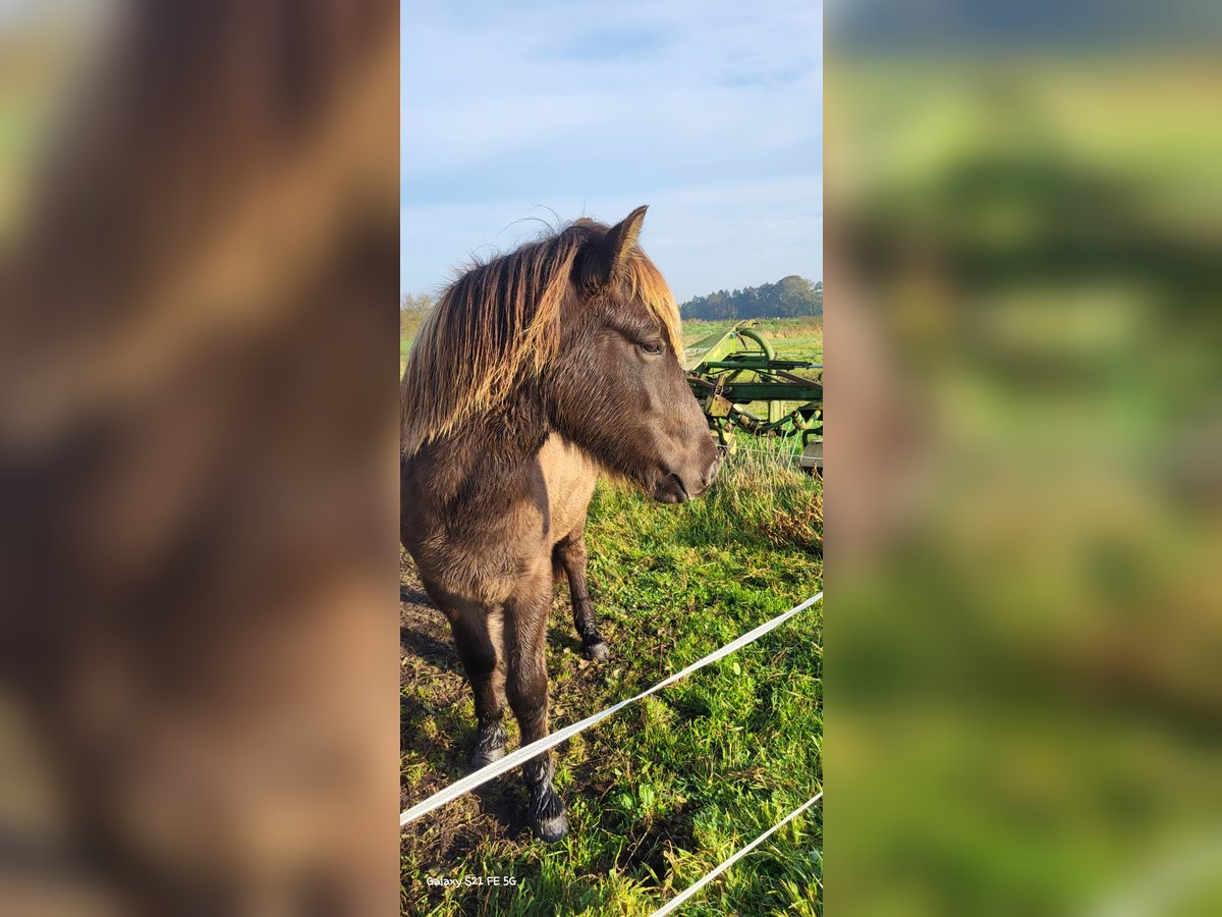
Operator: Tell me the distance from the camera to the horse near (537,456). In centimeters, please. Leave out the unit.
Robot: 203
